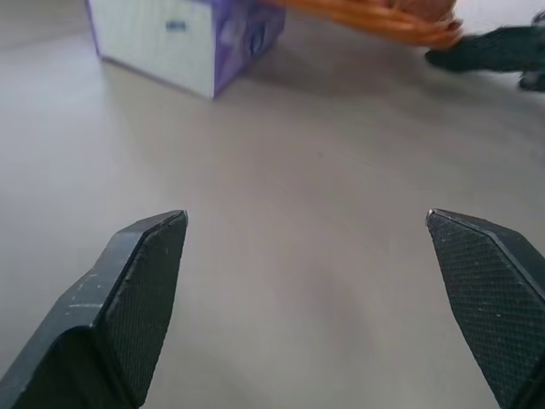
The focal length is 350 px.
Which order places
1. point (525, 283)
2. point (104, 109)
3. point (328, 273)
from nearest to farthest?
point (525, 283) → point (328, 273) → point (104, 109)

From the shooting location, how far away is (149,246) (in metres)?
0.074

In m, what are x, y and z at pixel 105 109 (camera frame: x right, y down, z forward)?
(-0.098, -0.056, 0.205)

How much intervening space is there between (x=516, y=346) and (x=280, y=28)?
280 mm

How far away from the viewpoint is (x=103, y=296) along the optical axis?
0.060 meters

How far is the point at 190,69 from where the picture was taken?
22.0 cm

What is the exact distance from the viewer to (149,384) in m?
0.072

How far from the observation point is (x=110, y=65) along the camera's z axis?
0.789ft

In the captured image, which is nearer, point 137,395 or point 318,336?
point 137,395

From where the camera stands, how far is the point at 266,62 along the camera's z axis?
10.39 inches

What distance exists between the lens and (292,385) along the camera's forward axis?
0.372 feet

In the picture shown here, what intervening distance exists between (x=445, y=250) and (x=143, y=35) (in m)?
0.217

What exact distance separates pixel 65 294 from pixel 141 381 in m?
0.023

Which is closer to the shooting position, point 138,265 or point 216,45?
point 138,265

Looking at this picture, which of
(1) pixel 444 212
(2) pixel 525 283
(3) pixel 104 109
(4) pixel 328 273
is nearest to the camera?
(2) pixel 525 283

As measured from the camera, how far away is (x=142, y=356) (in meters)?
0.069

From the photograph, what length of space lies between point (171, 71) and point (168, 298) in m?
0.183

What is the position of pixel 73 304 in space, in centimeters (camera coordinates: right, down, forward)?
(-3.4, 1.7, 6.0)

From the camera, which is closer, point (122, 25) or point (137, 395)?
point (137, 395)

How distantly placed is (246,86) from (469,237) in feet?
0.630

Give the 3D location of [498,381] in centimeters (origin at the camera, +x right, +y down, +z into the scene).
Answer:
(4.6, 3.6, 6.9)

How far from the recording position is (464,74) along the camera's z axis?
290 millimetres

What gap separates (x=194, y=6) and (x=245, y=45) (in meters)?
0.050
